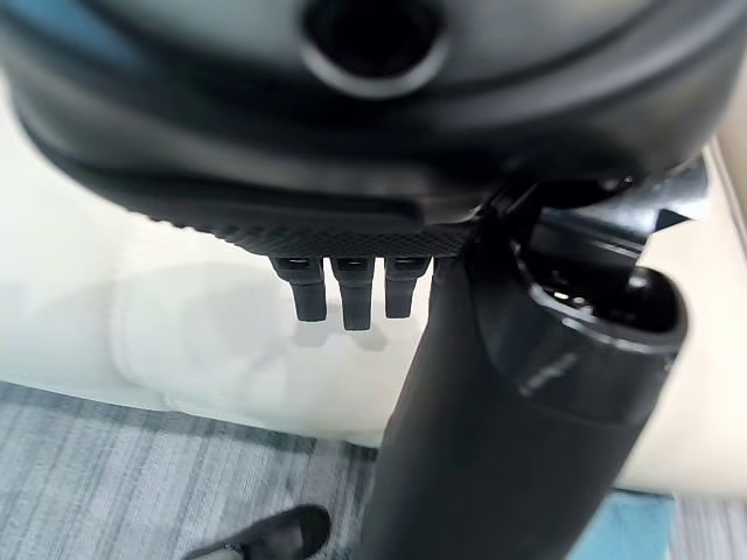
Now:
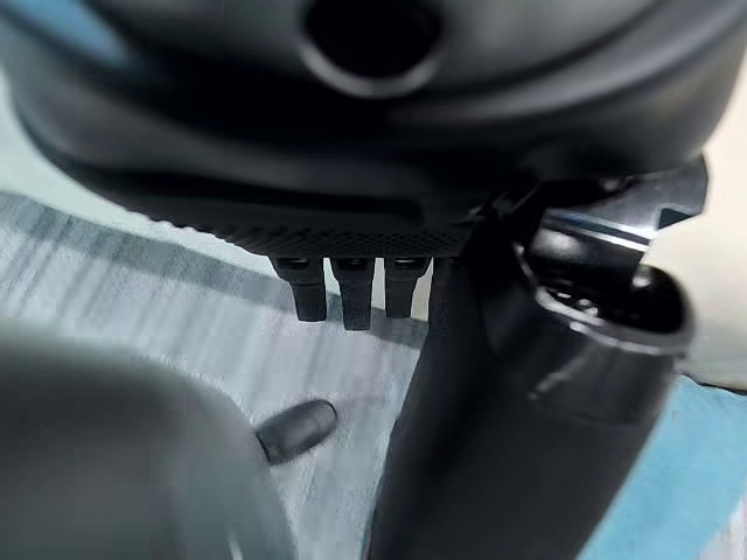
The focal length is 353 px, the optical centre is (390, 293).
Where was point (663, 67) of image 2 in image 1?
on the gripper
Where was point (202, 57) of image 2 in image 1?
on the gripper
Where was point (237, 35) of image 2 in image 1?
on the gripper
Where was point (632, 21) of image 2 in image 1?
on the gripper
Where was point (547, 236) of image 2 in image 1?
moved
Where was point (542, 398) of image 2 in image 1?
on the gripper
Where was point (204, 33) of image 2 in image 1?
on the gripper
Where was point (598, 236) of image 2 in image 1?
moved
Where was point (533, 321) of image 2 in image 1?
on the gripper
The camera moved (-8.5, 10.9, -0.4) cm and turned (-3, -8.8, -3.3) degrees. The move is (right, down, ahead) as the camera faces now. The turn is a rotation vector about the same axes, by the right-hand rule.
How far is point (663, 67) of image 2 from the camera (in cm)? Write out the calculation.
In image 1: it moves with the camera, so can't triangulate
Estimated depth: about 4.7 cm
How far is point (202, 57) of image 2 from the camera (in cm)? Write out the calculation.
In image 1: it moves with the camera, so can't triangulate
Estimated depth: about 4.5 cm
